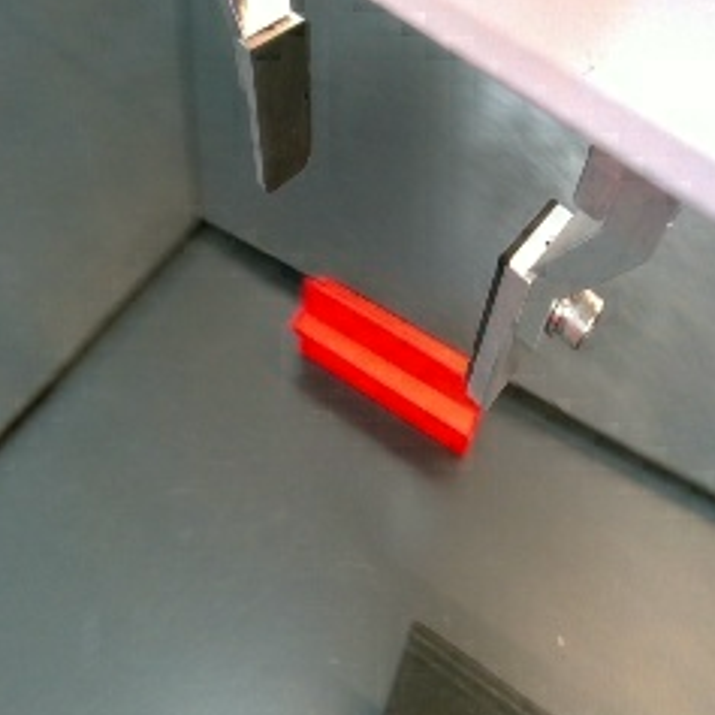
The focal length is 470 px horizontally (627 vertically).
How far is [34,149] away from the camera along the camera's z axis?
24.2 centimetres

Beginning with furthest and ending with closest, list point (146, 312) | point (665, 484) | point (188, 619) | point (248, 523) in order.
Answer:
point (146, 312) > point (665, 484) > point (248, 523) > point (188, 619)

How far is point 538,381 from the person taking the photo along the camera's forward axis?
0.813 feet

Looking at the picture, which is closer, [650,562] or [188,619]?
[188,619]

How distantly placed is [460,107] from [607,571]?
19.0 centimetres

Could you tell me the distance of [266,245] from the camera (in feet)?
0.965

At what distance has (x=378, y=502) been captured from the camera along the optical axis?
0.226 meters

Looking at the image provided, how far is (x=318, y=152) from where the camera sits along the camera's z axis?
0.283 m

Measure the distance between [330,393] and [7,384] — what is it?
6.34 inches

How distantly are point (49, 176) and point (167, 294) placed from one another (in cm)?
7.6

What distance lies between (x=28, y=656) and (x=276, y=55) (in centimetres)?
19.6

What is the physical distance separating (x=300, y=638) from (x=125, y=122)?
0.240 meters

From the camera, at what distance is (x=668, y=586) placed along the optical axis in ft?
0.698

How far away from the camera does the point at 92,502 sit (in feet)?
0.710

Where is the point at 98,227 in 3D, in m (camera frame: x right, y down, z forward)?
(-0.147, -0.055, 0.262)

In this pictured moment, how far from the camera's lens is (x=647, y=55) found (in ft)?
0.204

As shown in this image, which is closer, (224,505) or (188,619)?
(188,619)

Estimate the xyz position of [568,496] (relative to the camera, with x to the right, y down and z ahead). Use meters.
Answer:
(0.103, 0.051, 0.232)

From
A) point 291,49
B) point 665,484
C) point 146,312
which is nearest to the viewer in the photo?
point 291,49

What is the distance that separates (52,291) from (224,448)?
4.45 inches

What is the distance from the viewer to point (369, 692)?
0.185 metres

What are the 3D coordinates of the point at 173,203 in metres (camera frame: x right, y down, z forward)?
(-0.117, -0.073, 0.296)

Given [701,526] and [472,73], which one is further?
[472,73]
